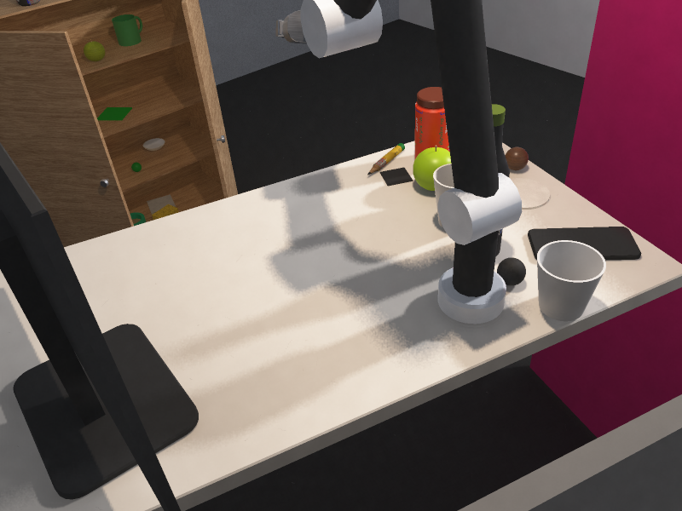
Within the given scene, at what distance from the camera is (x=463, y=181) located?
0.726 m

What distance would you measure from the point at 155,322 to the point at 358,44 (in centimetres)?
46.5

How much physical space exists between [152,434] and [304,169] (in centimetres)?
232.2

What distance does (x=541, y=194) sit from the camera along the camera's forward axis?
104.4cm

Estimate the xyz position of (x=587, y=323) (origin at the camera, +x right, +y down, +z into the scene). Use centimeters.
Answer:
(33.2, 9.1, 83.7)

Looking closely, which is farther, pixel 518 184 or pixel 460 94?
pixel 518 184

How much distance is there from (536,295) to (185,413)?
0.491 meters

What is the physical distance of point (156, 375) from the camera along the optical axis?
2.571 feet

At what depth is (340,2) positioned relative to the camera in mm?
704

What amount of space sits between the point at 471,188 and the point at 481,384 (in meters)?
1.303

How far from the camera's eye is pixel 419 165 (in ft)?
3.437

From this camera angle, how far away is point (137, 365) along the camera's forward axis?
0.798 meters

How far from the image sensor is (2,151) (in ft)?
1.160

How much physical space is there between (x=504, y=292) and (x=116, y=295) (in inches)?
22.03

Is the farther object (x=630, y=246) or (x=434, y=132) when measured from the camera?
(x=434, y=132)

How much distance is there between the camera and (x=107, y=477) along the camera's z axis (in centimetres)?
67.7

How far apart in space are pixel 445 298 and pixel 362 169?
0.402 m

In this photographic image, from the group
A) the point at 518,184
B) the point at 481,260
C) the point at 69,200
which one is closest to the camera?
the point at 481,260

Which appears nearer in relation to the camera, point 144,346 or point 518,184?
point 144,346

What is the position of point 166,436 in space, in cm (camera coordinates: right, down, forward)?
(-20.0, 20.7, 71.1)

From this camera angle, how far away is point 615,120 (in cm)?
130.7

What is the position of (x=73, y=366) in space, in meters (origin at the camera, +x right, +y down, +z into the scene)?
(-0.292, 0.122, 0.680)

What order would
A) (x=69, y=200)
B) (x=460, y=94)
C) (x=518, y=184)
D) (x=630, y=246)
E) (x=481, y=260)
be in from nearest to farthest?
1. (x=460, y=94)
2. (x=481, y=260)
3. (x=630, y=246)
4. (x=518, y=184)
5. (x=69, y=200)
